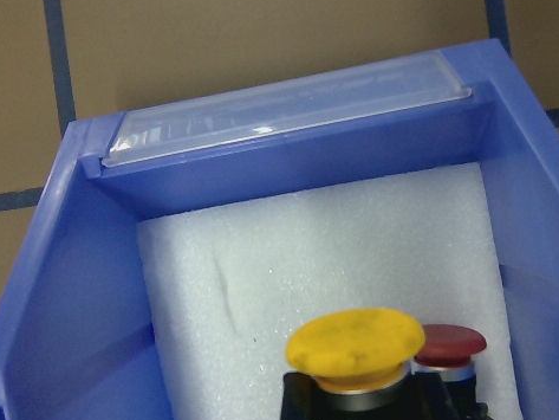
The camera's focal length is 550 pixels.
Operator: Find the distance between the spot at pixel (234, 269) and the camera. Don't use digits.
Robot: twenty-eight centimetres
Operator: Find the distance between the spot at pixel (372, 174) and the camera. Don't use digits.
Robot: twenty-seven centimetres
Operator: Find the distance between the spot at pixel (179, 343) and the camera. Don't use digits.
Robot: twenty-eight centimetres
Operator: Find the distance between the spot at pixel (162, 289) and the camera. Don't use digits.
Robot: twenty-eight centimetres
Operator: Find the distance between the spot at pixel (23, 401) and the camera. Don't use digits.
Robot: nineteen centimetres
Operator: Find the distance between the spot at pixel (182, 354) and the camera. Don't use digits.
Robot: twenty-eight centimetres
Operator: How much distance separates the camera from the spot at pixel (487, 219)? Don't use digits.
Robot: twenty-six centimetres
